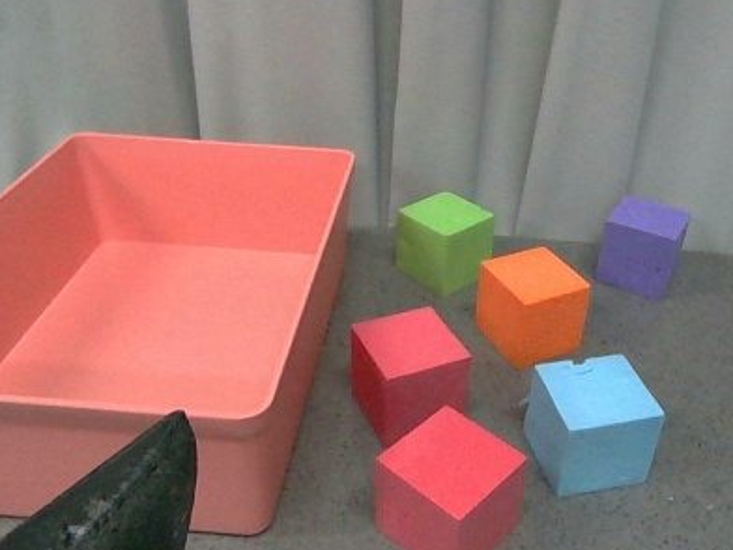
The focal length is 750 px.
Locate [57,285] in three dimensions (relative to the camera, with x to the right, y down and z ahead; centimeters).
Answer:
(-25.1, 0.9, 63.2)

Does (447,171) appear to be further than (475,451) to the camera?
Yes

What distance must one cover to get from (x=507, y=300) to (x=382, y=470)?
194 millimetres

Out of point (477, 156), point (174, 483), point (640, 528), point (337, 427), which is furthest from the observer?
point (477, 156)

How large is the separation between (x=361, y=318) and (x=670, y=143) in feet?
1.074

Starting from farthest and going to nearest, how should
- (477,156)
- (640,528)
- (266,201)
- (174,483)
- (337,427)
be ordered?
1. (477,156)
2. (266,201)
3. (337,427)
4. (640,528)
5. (174,483)

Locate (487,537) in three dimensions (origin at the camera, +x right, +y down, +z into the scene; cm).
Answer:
(6.6, 14.4, 39.8)

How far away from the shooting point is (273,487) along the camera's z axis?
41.9 centimetres

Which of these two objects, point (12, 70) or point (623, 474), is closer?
point (623, 474)

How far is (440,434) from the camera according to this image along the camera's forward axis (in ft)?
1.347

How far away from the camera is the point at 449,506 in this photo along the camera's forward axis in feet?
1.206

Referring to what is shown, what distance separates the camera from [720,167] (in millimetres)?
660

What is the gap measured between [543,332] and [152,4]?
0.448m

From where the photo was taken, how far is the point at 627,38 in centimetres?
61.5

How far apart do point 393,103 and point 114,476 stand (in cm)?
64.9

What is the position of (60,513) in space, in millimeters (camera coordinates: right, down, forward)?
(-31, 25, 79)

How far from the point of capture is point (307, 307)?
46.3 centimetres

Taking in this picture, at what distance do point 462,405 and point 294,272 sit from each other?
0.767 feet

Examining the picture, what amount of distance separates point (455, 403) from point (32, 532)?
425mm

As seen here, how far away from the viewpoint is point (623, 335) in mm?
590

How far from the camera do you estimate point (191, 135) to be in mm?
758

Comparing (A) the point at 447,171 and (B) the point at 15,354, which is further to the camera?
(A) the point at 447,171

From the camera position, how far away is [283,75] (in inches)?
27.20
